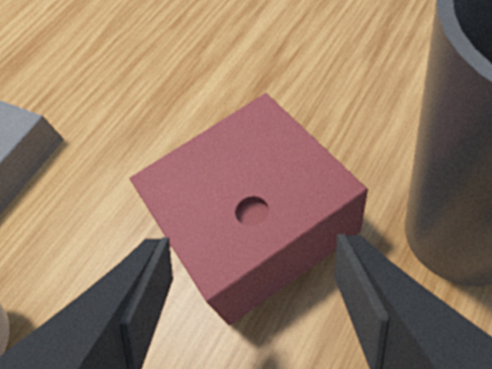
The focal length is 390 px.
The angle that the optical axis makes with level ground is 55°.
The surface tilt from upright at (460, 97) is 6°.
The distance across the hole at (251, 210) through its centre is 1.2 centimeters.
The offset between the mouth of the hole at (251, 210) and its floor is 0.5 centimeters.
